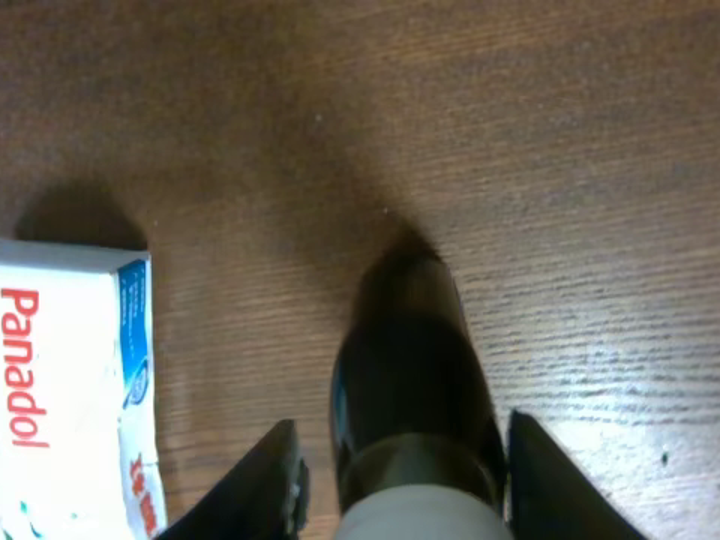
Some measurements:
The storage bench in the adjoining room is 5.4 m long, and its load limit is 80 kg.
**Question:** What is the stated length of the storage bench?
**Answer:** The stated length of the storage bench is 5.4 m.

**Question:** Give the depth of the pale cap near [423, 515] relative to the camera.
**Answer:** 2.6 inches

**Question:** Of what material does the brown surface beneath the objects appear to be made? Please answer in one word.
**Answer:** Wood

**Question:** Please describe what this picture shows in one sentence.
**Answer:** The picture shows a dark bottle-like object with a pale top between two blurred black gripper fingers, beside a white Panadol box on a brown wooden surface.

**Question:** How far does point [177, 146] lie from the point of view of this shot?
**Answer:** 5.9 inches

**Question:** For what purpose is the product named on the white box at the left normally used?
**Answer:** Relieving pain and fever

**Question:** How far do you reckon point [177, 146] is from the pale cap near [423, 515]?
**Answer:** 5.0 inches

